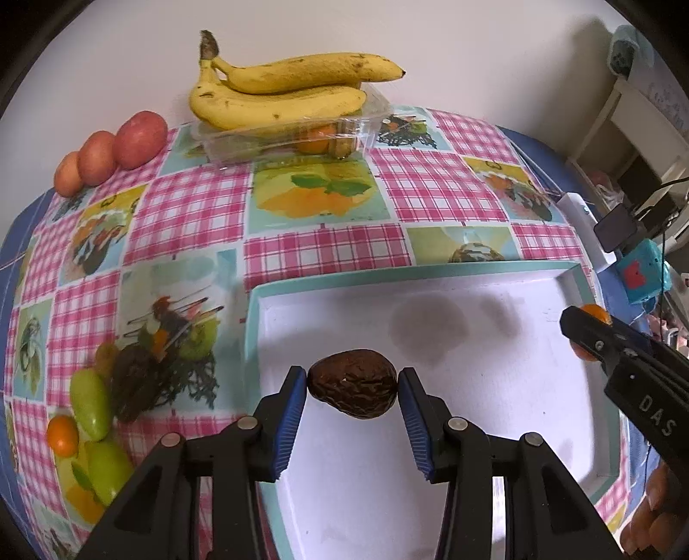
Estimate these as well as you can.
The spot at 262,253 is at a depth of 6.9 inches.
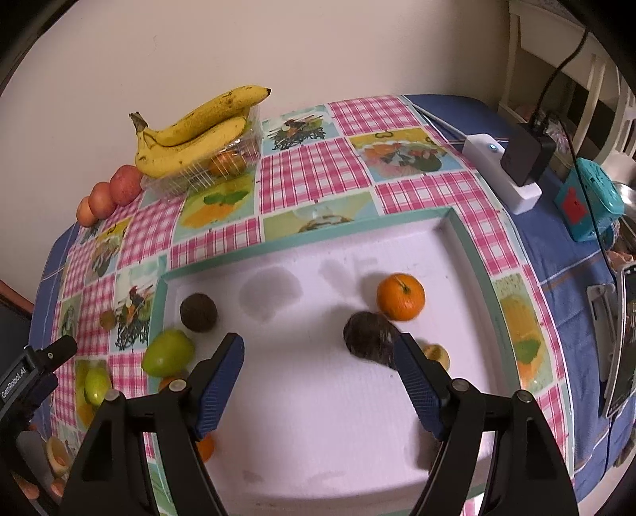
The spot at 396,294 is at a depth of 6.0 inches.
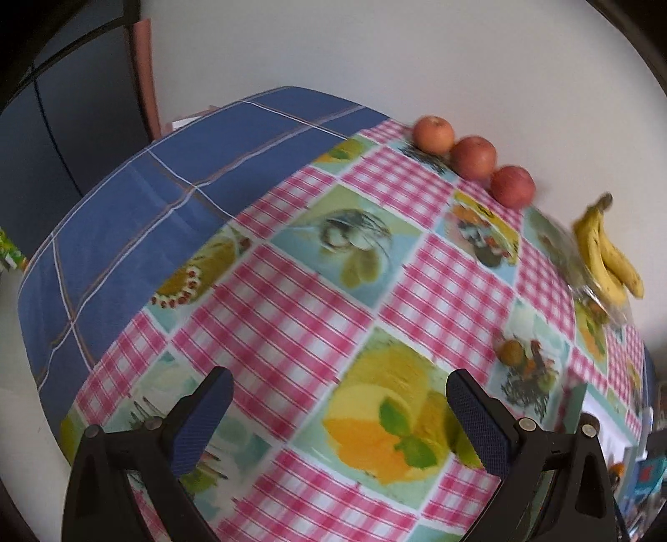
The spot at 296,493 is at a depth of 5.2 inches.
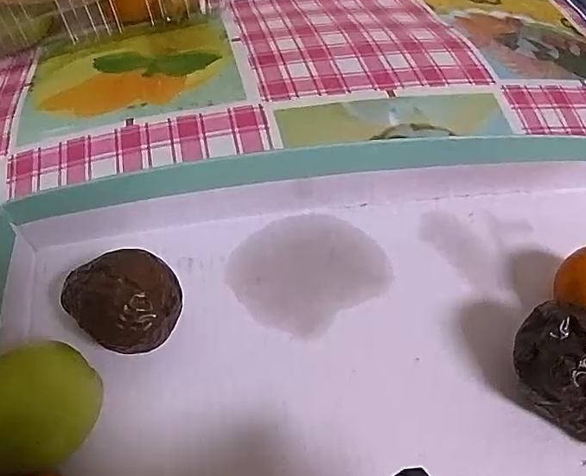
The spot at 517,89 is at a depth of 9.6 inches.
